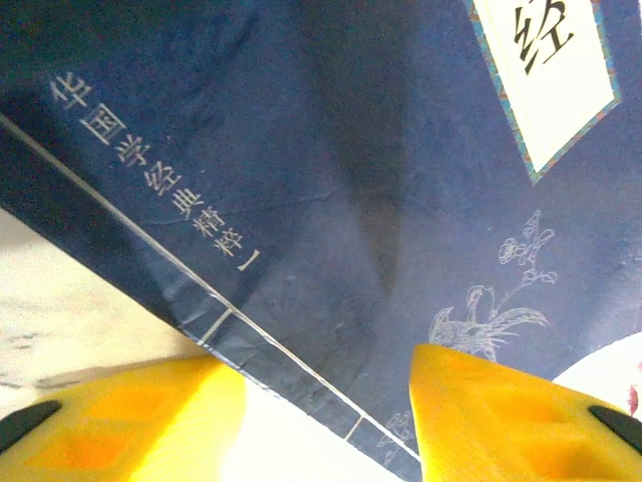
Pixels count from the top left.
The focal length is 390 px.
Kindly provide the distance between point <513, 195> and point <244, 52>.
(A) 3 in (B) 1 in
(A)
Point <159, 254> is how far from point <159, 417>?
(A) 2 in (B) 3 in (C) 1 in
(C)
Depth to point <244, 52>, please.
(A) 2 in (B) 1 in
(A)
What is the distance between the camera and point <609, 141>?
(A) 4 in (B) 2 in
(A)
Which is farther from the spot the photo was taken from, point <159, 254> or point <530, 181>?
(A) point <530, 181> (B) point <159, 254>
(A)
Of point <159, 417> and point <513, 195>, which is a longer way from the camera?
(A) point <513, 195> (B) point <159, 417>
(A)
In this picture, how far from the camera is point <399, 409>?
(A) 7 in (B) 4 in
(B)
Next, the distance between point <530, 181> and point <609, 141>.
1 in
